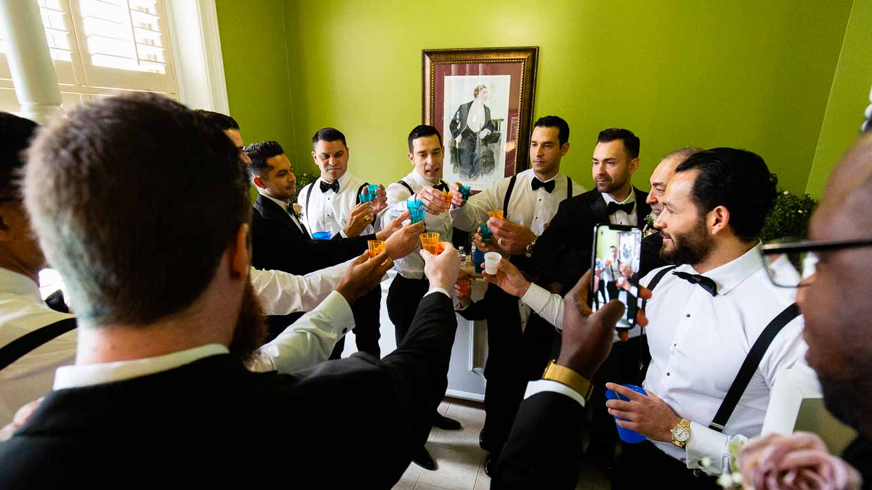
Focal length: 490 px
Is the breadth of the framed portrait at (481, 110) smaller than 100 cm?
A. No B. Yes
B
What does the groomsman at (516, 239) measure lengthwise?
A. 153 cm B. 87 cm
A
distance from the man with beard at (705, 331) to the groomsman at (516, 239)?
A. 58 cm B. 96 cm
B
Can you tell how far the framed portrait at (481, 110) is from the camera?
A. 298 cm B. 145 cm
A
